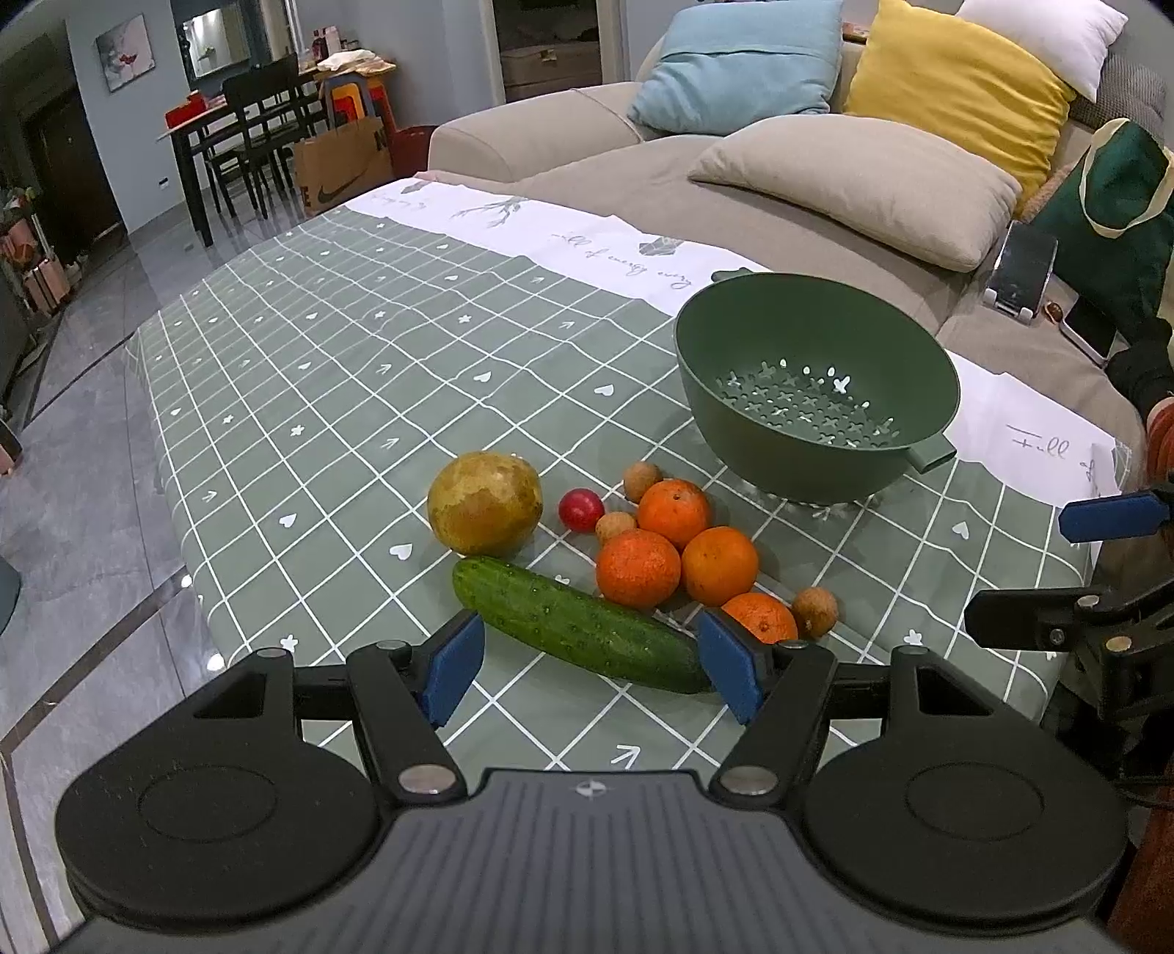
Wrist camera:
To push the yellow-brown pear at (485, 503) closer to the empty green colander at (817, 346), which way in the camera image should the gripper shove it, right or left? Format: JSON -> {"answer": "right"}
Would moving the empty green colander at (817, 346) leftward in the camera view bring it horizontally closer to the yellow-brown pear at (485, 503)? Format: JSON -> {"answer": "yes"}
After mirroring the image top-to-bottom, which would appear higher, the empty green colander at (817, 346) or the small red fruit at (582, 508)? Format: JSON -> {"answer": "the small red fruit"}
